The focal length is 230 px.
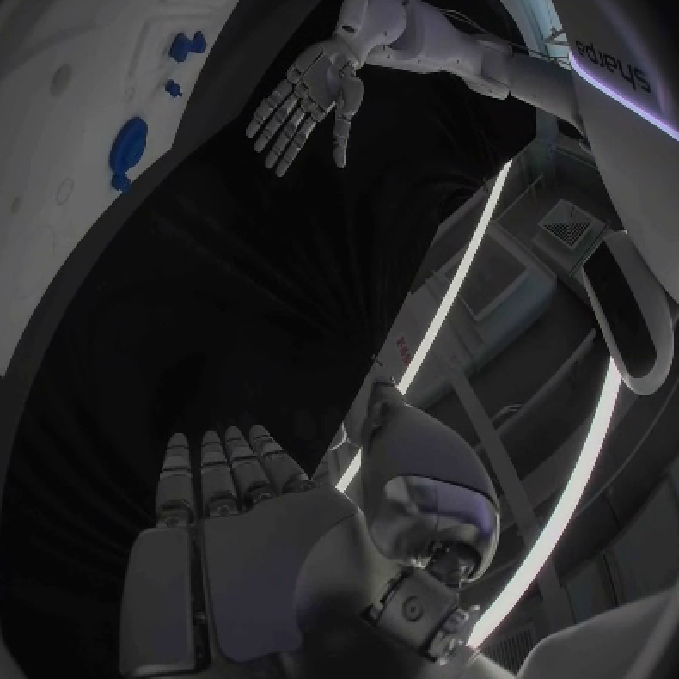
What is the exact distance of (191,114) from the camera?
29.2 cm

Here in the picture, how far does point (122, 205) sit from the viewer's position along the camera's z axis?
0.247 m

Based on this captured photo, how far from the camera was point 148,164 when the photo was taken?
0.263 metres

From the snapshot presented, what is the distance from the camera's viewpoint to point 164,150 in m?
0.287
